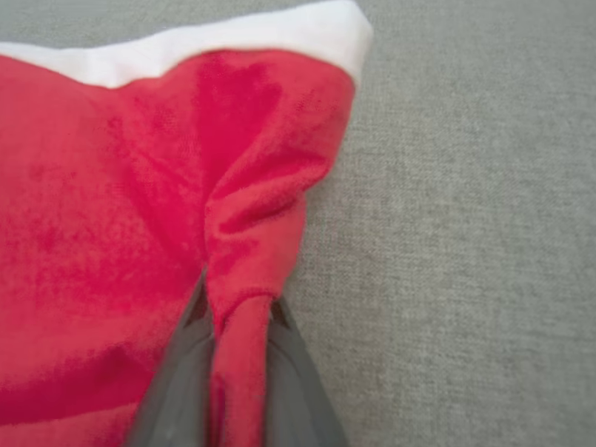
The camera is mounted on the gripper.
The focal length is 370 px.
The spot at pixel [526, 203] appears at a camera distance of 12.1 cm.
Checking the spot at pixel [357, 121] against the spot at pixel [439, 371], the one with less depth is the spot at pixel [439, 371].
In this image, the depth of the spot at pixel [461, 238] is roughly 11.5 cm.
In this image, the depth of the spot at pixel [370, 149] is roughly 13.5 cm.
